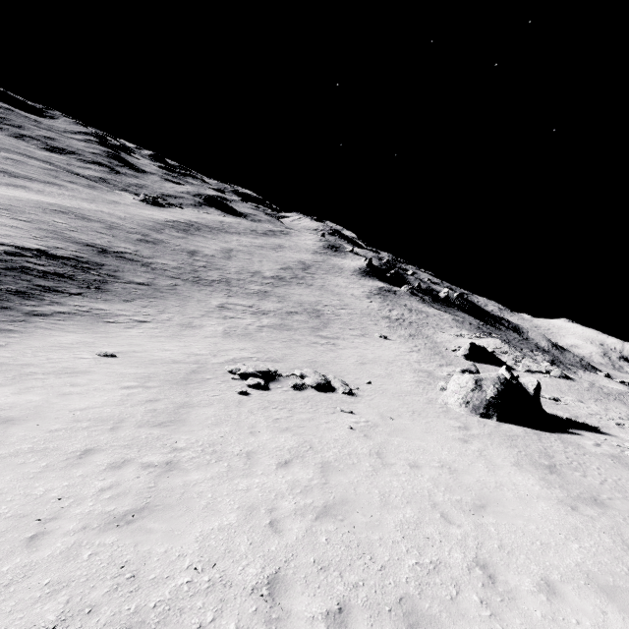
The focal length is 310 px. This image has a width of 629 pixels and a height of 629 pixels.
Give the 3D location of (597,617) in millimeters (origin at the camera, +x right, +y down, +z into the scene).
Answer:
(4885, 5242, 5438)

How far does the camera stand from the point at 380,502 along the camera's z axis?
784 cm

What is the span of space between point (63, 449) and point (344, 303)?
49.2 m

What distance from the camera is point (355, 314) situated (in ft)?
166

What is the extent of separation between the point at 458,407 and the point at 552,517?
875 centimetres

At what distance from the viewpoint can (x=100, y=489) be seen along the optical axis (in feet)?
22.7

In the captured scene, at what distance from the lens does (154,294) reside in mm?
31016

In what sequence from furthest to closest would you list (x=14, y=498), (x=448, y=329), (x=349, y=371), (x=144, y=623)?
(x=448, y=329)
(x=349, y=371)
(x=14, y=498)
(x=144, y=623)

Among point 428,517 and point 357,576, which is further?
point 428,517

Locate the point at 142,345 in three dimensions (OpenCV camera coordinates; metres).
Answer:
(-10.39, 1.86, 18.94)

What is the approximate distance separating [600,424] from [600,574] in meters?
18.1

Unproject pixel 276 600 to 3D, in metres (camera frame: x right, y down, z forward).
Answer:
(-0.60, 4.53, 4.97)

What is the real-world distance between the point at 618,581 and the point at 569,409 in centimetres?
2127

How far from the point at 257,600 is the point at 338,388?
1221 cm

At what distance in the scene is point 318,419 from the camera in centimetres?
1269

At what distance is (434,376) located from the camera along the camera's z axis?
25625mm

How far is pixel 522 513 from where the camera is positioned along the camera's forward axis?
8.21 metres

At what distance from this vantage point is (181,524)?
6.25m

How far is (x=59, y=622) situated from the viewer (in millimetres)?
4262

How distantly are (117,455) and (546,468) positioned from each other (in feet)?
45.5

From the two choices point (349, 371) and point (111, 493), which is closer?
point (111, 493)

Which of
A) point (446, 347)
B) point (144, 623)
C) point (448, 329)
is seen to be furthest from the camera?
point (448, 329)

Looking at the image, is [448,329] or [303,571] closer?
[303,571]
